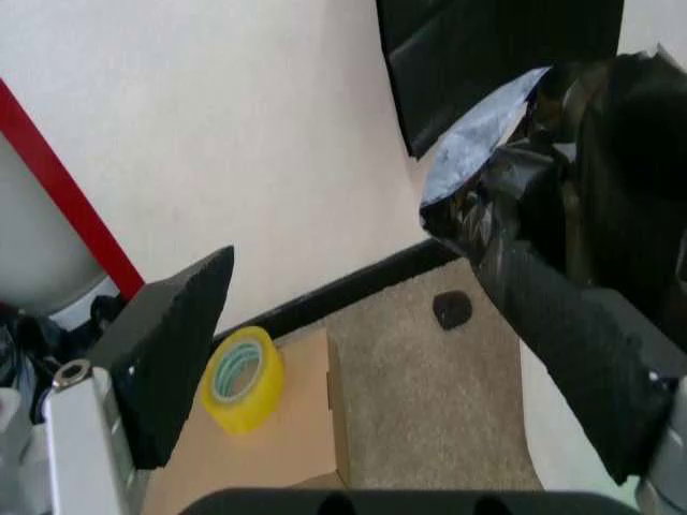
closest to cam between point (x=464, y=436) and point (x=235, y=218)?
point (x=464, y=436)
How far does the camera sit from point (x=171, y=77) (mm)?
449mm, roughly.
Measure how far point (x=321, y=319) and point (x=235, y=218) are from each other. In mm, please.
My estimate is 220mm.
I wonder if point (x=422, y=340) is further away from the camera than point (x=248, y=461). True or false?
True.
